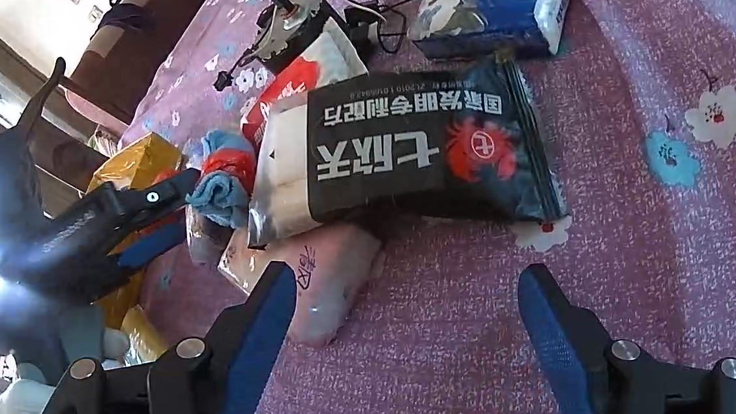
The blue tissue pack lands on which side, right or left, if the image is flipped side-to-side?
Left
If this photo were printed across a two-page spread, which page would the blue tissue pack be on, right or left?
Right
